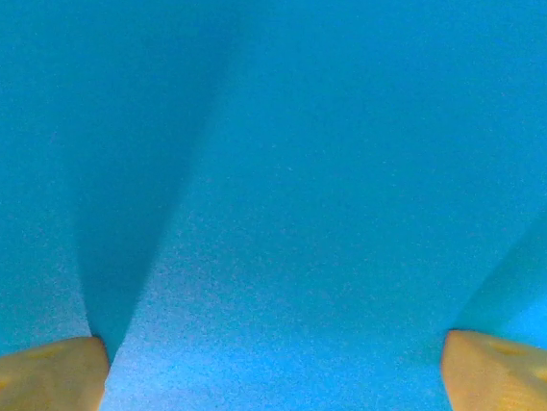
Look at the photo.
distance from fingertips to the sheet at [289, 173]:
4.7 centimetres
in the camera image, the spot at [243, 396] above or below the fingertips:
below
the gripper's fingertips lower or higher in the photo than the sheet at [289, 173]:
lower
